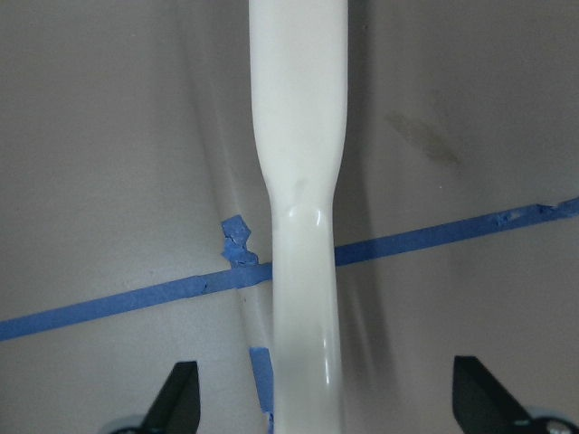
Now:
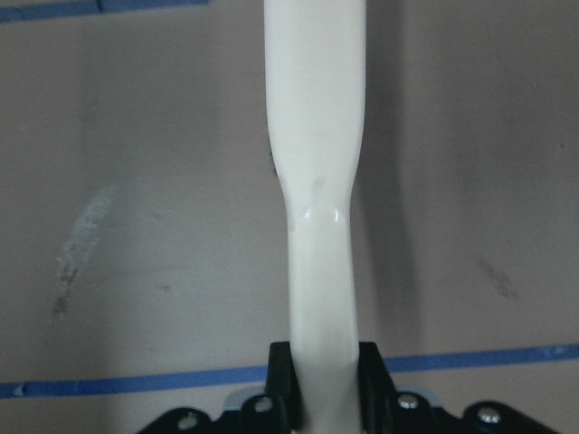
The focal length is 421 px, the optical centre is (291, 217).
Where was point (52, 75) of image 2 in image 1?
out of view
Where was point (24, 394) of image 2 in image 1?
out of view
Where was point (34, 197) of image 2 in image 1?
out of view
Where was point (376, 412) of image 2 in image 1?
on the gripper
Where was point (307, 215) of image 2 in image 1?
moved
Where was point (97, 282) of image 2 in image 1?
out of view
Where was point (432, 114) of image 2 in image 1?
out of view
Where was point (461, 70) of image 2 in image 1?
out of view
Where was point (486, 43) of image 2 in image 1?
out of view
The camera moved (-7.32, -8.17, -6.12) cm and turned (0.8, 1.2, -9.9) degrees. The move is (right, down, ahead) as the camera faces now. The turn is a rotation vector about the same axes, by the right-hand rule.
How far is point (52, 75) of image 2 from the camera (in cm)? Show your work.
In image 1: out of view, so can't triangulate
Depth: about 27.2 cm
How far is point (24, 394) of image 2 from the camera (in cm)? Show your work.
In image 1: out of view, so can't triangulate
Depth: about 27.2 cm
